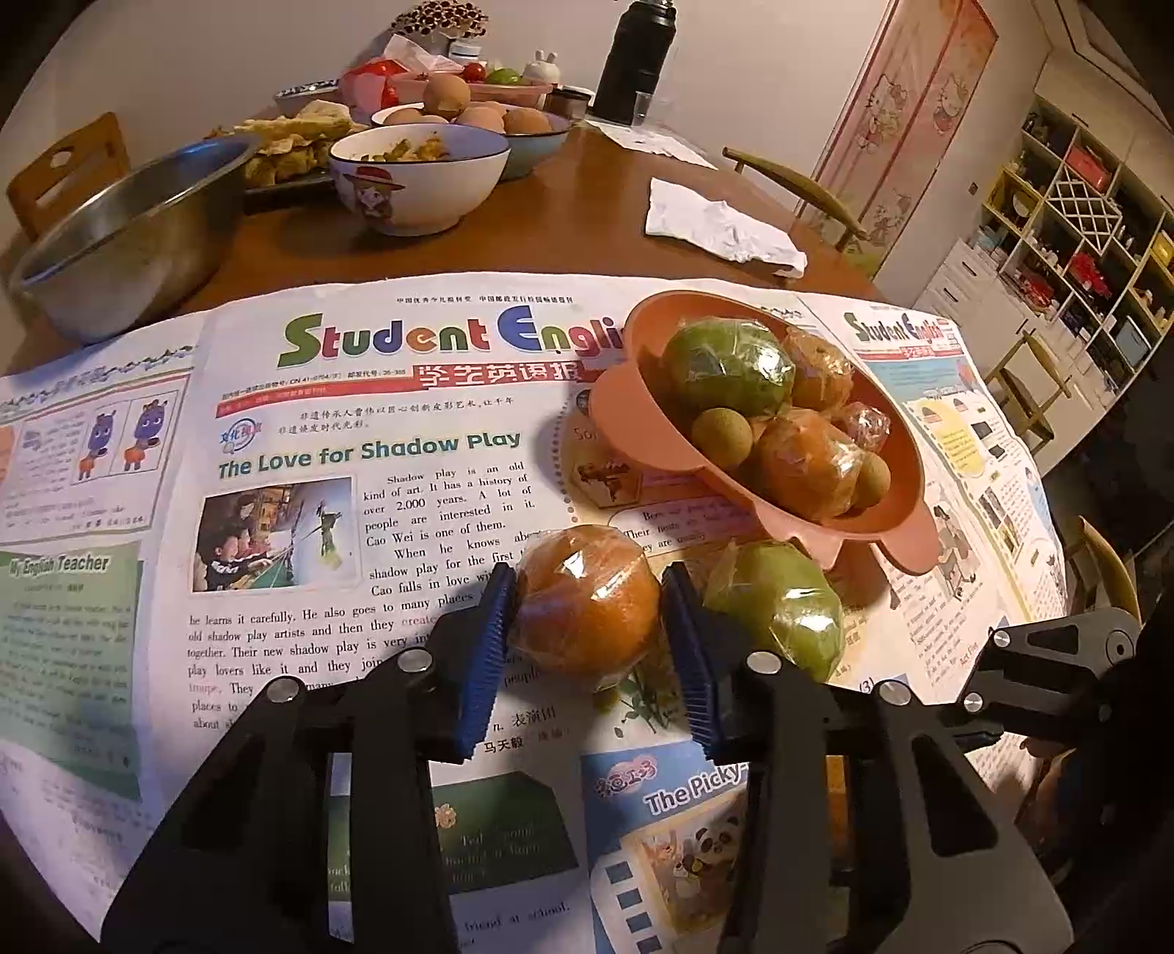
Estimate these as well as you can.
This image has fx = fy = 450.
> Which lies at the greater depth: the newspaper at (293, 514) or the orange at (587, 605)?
The newspaper is the more distant one.
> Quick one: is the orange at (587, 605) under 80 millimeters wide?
Yes.
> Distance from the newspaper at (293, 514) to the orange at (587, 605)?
It's about 98 millimeters.
